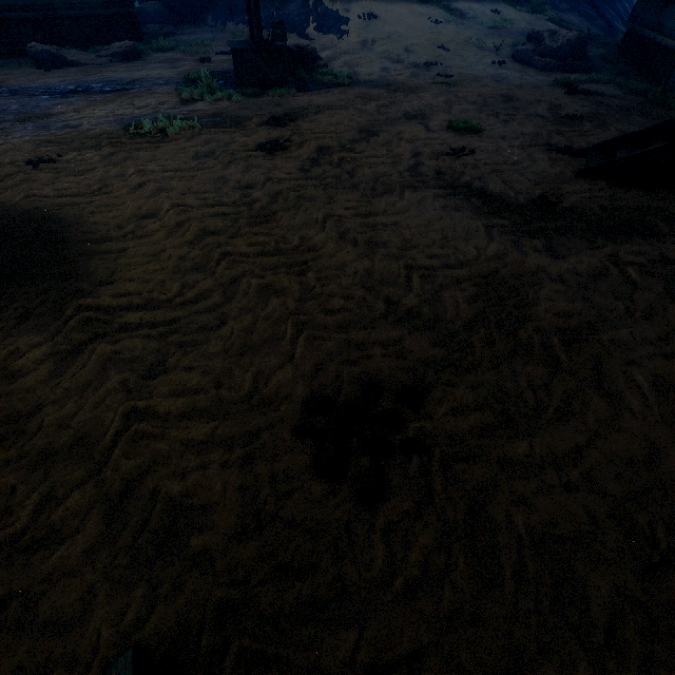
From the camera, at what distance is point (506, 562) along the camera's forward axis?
1.66 m

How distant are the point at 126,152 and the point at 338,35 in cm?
1329

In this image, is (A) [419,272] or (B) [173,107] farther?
(B) [173,107]

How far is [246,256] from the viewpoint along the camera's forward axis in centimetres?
364

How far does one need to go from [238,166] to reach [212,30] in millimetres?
17865

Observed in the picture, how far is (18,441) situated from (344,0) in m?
20.5

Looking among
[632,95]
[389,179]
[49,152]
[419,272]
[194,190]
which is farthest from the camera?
[632,95]

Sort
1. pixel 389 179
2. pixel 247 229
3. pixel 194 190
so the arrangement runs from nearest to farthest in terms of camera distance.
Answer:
1. pixel 247 229
2. pixel 194 190
3. pixel 389 179

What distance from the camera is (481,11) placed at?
1689 centimetres

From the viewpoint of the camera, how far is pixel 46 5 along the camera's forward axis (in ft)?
38.2

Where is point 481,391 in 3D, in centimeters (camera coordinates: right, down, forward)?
(100, 38, 234)

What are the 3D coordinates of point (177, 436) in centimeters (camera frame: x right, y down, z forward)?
(-105, 65, 221)

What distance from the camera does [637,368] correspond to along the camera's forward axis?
7.64ft

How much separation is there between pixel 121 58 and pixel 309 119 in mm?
9133

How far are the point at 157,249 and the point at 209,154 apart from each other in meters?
2.86

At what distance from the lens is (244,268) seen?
348cm

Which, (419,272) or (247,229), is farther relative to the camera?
(247,229)

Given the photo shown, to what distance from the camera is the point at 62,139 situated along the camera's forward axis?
5.84m

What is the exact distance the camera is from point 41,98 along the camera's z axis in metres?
7.98

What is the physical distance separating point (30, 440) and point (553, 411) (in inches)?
133

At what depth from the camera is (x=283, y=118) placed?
22.1 feet

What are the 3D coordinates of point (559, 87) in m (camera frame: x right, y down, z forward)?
(6.53, -7.36, 9.92)

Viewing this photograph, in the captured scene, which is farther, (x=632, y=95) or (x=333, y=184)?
(x=632, y=95)
